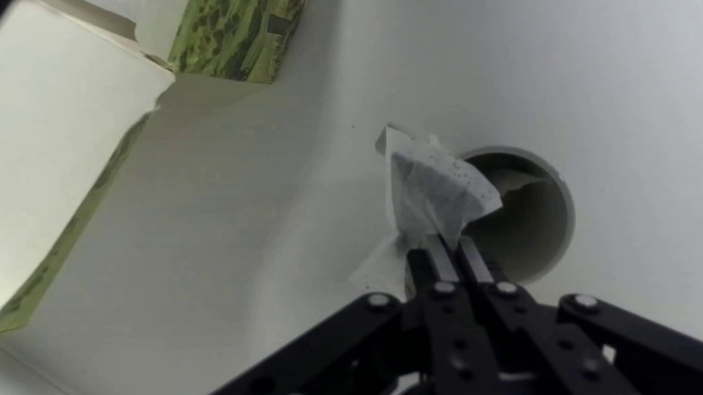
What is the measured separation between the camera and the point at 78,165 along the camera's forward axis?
0.21 m

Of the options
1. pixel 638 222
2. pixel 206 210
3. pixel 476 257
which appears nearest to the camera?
pixel 476 257

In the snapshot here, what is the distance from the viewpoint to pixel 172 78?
0.739ft

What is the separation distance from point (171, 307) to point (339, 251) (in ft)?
0.52

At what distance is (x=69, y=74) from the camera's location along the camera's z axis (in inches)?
9.15

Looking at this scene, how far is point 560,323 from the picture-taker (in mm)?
107

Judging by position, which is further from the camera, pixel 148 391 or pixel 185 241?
pixel 148 391

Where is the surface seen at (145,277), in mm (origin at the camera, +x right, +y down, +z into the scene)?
(-172, 67, 416)

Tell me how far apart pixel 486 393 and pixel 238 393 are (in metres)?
0.04

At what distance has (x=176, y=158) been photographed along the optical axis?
1.262ft

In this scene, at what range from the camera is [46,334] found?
1.489ft

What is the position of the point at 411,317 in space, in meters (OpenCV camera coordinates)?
(0.015, 0.030, 0.123)

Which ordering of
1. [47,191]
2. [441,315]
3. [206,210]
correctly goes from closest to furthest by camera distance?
[441,315], [47,191], [206,210]

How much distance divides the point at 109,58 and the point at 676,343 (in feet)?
0.79

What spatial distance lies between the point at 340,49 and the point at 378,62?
1.09 inches

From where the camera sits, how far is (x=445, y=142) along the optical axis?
0.34m

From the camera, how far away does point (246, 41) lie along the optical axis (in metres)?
0.28

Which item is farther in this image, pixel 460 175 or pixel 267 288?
pixel 267 288

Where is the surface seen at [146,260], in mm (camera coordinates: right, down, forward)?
(-169, 53, 412)

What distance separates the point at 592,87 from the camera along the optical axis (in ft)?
1.01

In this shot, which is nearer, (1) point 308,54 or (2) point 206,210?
(1) point 308,54

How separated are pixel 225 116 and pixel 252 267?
118mm

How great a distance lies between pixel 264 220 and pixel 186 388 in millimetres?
176
